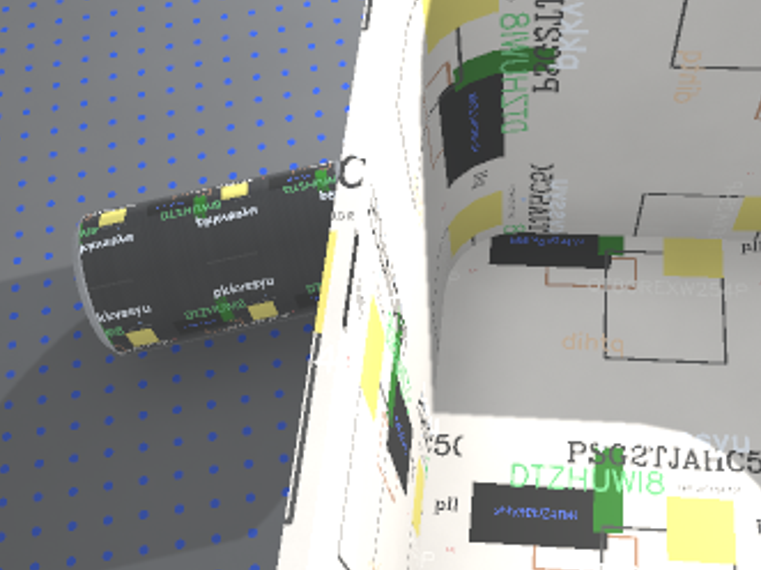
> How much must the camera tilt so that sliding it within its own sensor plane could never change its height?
30 deg
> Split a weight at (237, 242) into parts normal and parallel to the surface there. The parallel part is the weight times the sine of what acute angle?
23 deg
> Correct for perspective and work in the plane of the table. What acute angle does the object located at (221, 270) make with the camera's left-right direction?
10 deg
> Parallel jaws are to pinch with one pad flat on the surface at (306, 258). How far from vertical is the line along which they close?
46 deg
